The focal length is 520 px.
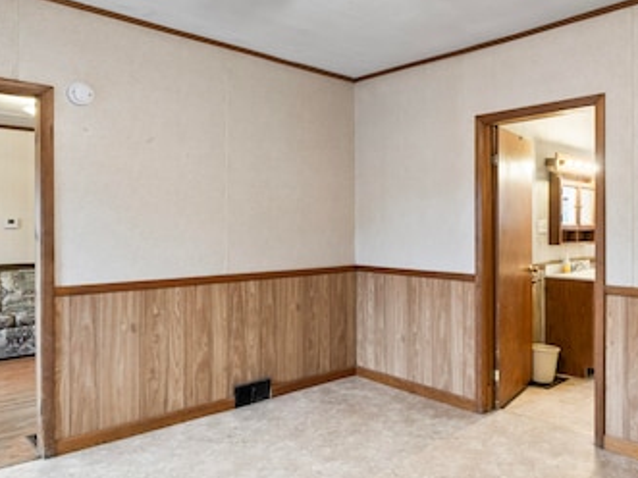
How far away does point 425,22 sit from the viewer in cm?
325

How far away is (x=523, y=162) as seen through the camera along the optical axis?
13.2ft

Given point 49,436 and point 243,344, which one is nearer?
point 49,436

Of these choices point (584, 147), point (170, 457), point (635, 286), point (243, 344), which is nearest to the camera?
point (635, 286)

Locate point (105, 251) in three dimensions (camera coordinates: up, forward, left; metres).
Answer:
(-0.07, 3.56, 1.27)

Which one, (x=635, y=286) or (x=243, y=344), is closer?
(x=635, y=286)

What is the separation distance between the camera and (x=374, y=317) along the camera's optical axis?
14.8 ft

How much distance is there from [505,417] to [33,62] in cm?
365

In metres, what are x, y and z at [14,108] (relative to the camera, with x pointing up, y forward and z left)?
(1.29, 5.80, 2.89)

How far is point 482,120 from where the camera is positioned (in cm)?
359

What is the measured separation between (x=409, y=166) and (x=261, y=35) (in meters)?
1.46

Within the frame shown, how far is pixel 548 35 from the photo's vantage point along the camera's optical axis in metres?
3.15

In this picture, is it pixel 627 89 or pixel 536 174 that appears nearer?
pixel 627 89

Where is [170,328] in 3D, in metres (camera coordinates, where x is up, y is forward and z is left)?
(-0.59, 3.78, 0.94)

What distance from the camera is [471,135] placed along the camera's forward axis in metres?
3.69

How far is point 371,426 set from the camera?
349 cm

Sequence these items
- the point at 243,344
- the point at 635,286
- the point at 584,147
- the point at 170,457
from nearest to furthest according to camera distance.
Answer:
the point at 635,286 → the point at 170,457 → the point at 243,344 → the point at 584,147

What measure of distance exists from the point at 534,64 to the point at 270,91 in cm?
202

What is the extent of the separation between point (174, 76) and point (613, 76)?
285 cm

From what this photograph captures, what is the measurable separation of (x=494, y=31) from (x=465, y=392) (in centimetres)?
256

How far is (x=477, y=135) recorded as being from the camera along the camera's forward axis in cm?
363

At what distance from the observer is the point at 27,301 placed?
661 centimetres

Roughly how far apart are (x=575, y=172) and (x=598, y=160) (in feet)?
8.03
